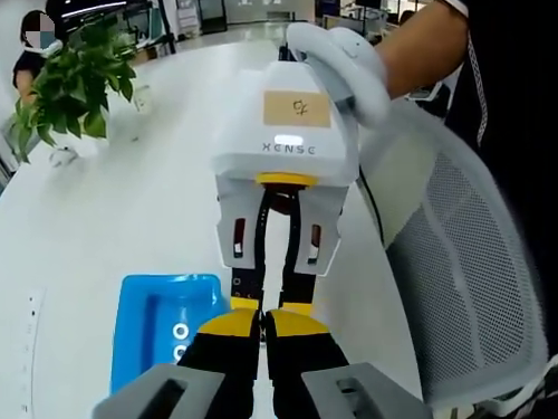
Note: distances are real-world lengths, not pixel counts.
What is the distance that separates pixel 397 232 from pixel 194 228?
0.324 meters

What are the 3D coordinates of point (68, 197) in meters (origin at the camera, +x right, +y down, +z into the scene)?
(-0.486, -0.025, 0.386)

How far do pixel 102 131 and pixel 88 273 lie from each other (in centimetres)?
32.5

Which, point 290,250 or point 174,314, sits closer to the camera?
point 290,250

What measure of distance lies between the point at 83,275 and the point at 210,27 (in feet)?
22.164

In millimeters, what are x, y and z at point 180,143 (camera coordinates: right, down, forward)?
(-223, -149, 487)

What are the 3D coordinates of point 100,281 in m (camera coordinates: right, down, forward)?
(-0.268, 0.112, 0.272)

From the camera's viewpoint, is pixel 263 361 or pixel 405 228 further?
pixel 405 228

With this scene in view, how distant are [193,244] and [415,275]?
0.328 m

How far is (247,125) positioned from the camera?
8.4 cm

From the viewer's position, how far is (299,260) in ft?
0.509

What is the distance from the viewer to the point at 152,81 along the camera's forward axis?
862 mm

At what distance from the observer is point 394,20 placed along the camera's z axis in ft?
11.241

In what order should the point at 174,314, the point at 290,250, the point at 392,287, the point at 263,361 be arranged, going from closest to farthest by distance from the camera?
the point at 290,250, the point at 263,361, the point at 174,314, the point at 392,287

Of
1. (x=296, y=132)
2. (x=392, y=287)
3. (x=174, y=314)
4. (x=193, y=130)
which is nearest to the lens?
(x=296, y=132)

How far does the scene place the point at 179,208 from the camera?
36.4cm

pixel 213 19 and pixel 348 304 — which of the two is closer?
pixel 348 304

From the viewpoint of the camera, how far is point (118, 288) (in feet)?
0.879

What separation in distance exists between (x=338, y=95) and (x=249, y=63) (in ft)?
3.343

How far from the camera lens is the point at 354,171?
103mm

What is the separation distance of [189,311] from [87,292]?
0.598 feet

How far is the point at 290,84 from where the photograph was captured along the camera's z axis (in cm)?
8.5

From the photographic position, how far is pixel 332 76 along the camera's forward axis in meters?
0.088
